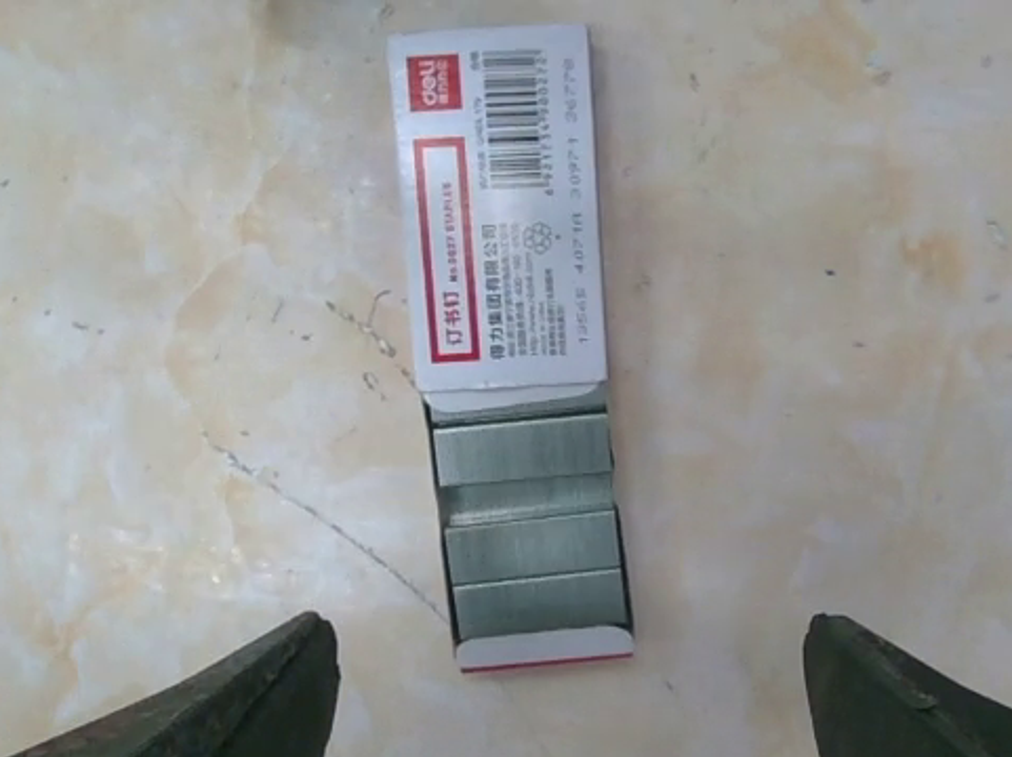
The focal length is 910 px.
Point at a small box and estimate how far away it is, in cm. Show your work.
Position in the image: (491, 83)
Endpoints: (414, 355), (604, 341)
Size in pixels = sqrt((604 - 414)^2 + (355 - 341)^2) = 191 px
Real size ≈ 3.8 cm
Depth = focal length * real size / size in pixels = 910 * 3.8 / 191 = 18.1 cm
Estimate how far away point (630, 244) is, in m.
0.19
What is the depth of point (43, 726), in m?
0.21
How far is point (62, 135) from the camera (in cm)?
18.4
